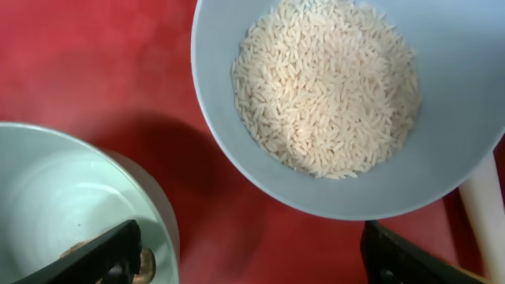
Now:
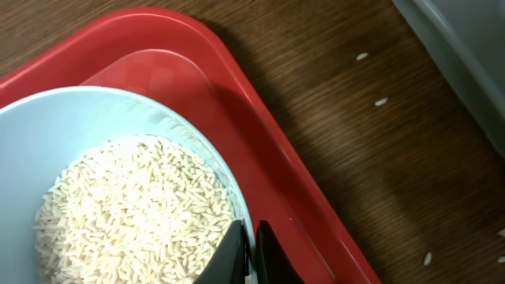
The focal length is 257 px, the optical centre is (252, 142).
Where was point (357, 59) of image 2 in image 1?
out of view
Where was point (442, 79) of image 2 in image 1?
out of view
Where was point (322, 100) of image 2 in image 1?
out of view
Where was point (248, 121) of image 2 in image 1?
out of view
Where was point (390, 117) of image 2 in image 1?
out of view
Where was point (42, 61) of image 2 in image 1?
out of view
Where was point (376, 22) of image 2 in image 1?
out of view
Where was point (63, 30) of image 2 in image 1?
out of view
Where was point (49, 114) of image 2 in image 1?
out of view
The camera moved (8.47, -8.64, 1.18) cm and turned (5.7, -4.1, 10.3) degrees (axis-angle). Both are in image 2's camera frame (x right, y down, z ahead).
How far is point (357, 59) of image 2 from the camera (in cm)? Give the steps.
In image 1: out of view, so can't triangulate
Depth by eye ≈ 13.0 cm
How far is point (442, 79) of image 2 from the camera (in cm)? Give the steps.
In image 1: out of view, so can't triangulate
Depth by eye ≈ 12.8 cm
